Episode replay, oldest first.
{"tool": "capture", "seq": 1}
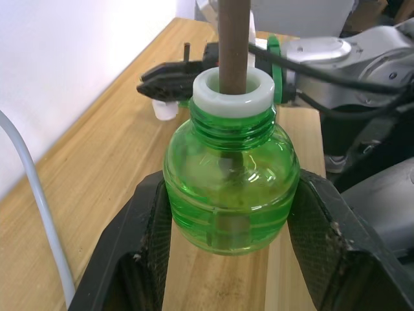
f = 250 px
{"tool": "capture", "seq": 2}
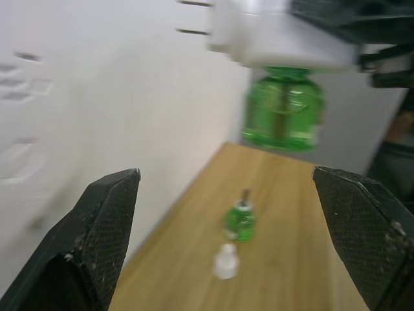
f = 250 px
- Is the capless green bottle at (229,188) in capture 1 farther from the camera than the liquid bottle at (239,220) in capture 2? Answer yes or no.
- no
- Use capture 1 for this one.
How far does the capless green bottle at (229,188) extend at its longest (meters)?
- 0.059 m
